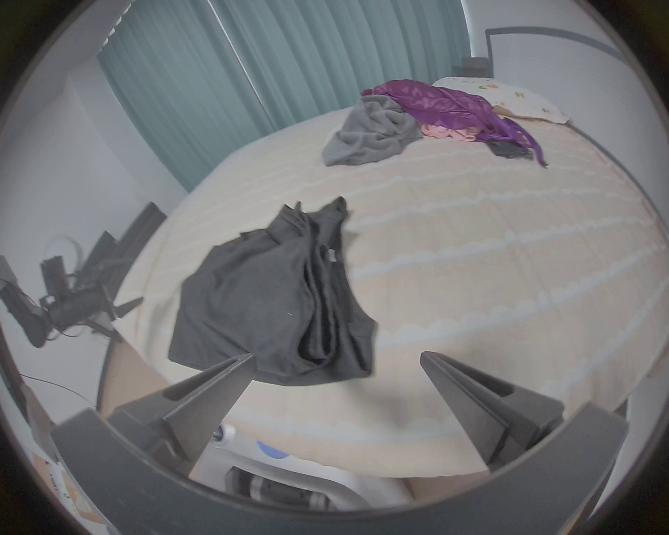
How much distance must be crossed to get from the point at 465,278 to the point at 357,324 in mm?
113

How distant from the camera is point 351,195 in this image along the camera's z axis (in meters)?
0.28

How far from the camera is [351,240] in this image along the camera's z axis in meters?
0.23

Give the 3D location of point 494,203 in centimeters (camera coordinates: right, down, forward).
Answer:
(21.4, -8.5, 18.4)

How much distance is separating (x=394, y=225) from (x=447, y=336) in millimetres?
141

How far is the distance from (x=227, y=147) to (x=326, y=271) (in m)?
2.04

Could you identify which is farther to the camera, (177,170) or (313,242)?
(177,170)

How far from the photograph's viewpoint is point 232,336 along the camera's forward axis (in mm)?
177

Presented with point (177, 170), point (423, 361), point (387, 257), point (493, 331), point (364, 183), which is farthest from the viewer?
point (177, 170)

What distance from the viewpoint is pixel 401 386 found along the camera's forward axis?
0.12m

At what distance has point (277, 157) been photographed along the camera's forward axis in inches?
22.85

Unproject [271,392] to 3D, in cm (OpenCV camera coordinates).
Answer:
(-6.0, 12.1, 14.9)

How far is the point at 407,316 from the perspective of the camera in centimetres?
15.2

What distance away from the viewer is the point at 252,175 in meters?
0.55

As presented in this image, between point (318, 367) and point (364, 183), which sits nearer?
point (318, 367)

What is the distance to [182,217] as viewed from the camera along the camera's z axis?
0.62 meters

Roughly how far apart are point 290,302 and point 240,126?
189.1cm

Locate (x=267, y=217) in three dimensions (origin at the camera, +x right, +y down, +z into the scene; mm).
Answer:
(-129, -97, 332)

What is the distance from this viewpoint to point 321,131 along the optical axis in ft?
2.08

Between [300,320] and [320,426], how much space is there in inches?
3.71

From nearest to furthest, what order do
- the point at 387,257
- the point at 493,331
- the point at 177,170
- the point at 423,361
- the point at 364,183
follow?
the point at 423,361, the point at 493,331, the point at 387,257, the point at 364,183, the point at 177,170

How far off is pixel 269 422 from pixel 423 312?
17.7cm

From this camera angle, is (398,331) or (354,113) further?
(354,113)
